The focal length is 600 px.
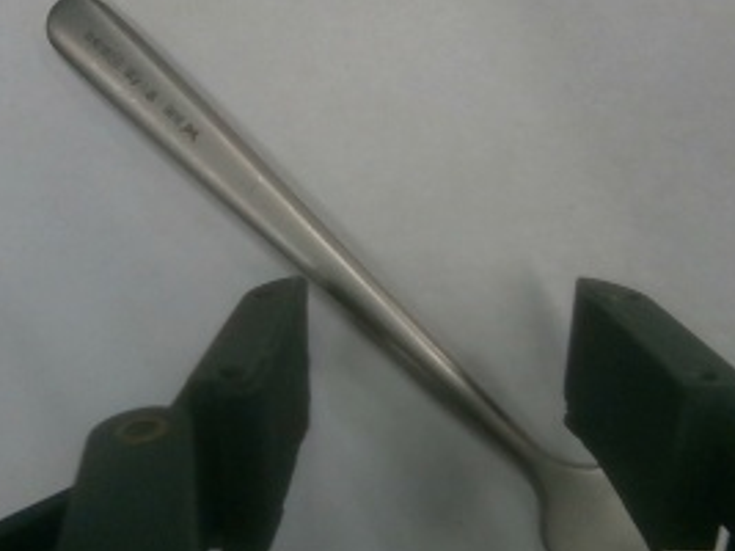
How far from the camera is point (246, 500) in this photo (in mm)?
69

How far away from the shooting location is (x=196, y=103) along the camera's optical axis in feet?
0.377

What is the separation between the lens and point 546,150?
116 millimetres

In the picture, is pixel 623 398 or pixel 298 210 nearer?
pixel 623 398

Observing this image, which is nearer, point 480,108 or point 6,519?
point 6,519

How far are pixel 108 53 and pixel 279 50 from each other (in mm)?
32

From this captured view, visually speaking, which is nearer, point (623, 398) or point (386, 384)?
point (623, 398)

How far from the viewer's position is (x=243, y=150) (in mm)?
114

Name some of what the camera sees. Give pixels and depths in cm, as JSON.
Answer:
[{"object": "metal fork", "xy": [257, 199], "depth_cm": 11.4}]

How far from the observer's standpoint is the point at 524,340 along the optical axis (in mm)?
116

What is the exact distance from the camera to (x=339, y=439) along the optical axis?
117mm

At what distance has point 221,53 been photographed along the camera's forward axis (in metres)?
0.117

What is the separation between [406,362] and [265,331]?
0.141 ft

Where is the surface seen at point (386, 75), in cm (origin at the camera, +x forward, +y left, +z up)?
(11.7, -0.4, 3.9)

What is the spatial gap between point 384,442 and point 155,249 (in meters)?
0.058

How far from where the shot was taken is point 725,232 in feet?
0.376

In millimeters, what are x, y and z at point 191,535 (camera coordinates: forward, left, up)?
(51, 15, -22)

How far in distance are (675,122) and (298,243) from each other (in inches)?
3.03
